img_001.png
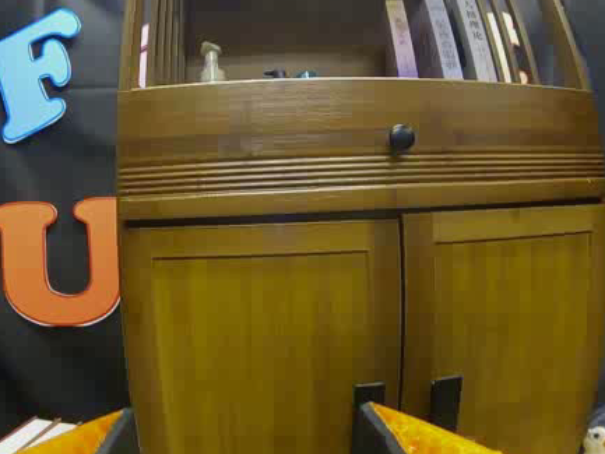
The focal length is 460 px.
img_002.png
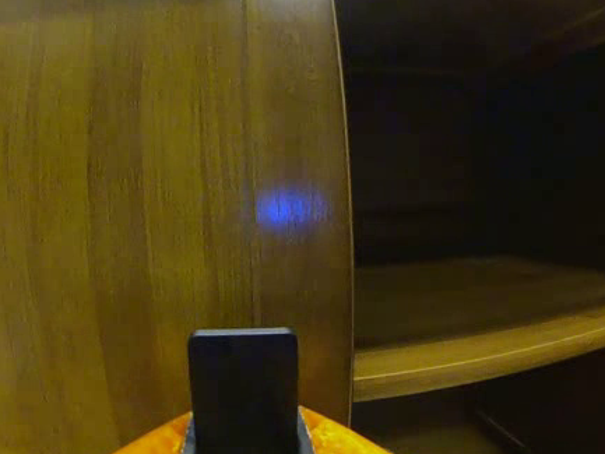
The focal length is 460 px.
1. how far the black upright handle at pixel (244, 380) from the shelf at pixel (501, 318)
0.175 m
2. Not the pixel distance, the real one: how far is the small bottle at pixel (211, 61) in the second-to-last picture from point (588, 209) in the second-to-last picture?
0.693 m
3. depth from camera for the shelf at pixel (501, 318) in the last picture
0.240 m
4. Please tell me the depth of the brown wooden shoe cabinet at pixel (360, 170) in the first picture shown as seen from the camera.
0.441 m
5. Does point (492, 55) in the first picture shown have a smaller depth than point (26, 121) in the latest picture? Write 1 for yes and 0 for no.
0
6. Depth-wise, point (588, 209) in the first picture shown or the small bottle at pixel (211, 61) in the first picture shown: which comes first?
point (588, 209) in the first picture shown
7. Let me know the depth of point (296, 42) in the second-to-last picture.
0.900 m
